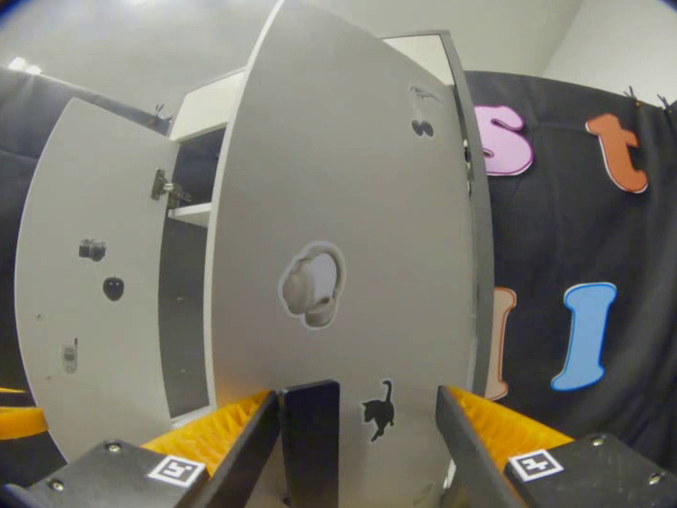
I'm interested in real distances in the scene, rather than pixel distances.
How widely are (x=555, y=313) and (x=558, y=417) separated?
11.57 inches

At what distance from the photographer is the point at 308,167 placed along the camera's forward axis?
0.559ft

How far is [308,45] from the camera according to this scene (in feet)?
0.585

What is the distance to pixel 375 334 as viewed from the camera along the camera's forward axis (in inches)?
7.49

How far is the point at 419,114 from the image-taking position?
24.8 centimetres

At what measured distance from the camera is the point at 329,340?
16.8cm

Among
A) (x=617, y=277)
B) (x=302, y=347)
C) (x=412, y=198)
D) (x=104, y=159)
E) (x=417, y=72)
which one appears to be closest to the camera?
(x=302, y=347)

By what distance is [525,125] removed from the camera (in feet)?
1.844

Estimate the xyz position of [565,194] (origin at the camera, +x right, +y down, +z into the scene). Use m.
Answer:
(0.488, -0.155, 0.516)

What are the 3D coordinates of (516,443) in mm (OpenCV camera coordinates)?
(62, 76, 74)

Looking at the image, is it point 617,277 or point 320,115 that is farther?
point 617,277

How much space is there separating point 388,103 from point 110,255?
0.422 meters

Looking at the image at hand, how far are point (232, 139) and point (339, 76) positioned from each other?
112mm

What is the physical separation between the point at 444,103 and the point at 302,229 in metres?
0.248

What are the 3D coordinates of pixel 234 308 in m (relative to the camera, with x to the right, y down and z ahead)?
(-0.050, 0.029, 0.137)

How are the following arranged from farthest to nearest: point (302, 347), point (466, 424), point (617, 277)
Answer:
1. point (617, 277)
2. point (302, 347)
3. point (466, 424)

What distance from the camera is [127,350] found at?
36.6 cm

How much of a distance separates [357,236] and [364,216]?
17 millimetres

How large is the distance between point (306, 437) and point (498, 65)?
2.156 m

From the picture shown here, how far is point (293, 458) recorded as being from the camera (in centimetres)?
12.2

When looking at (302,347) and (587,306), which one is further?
(587,306)

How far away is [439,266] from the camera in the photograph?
0.237 m

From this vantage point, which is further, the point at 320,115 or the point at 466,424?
the point at 320,115
